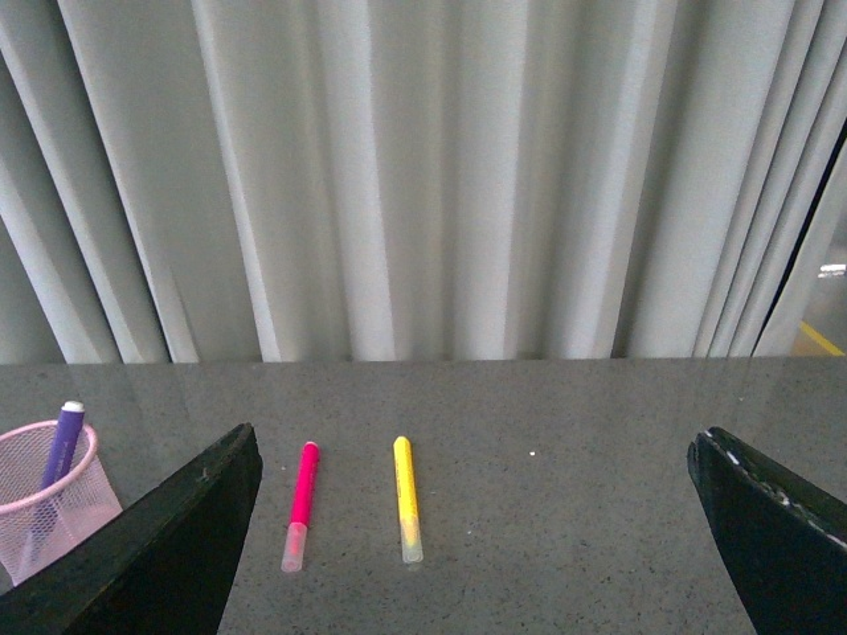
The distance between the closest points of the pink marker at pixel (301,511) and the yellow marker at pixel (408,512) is 7.1 centimeters.
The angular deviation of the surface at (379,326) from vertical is 6 deg.
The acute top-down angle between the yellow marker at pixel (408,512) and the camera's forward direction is 5 deg.
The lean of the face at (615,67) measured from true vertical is 2 deg.
